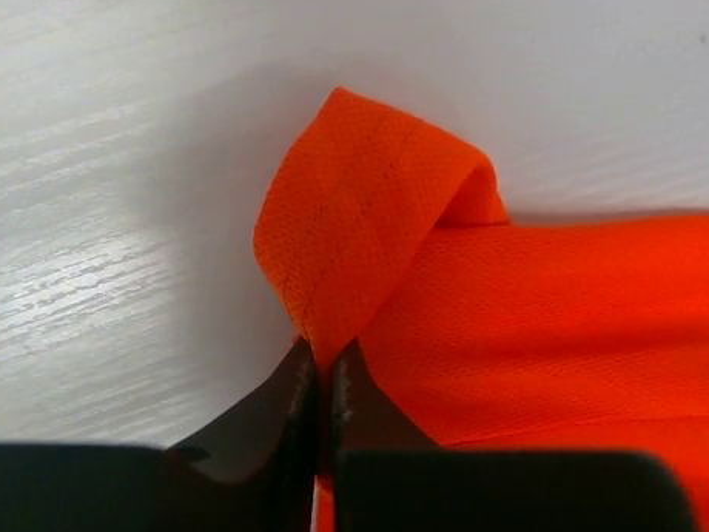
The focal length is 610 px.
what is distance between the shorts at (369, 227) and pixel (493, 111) 51 millimeters
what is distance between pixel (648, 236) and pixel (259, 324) 109 millimeters
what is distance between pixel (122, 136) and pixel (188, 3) 35 millimeters
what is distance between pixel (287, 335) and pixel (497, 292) 57 millimeters
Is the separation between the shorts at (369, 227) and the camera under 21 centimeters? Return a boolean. true
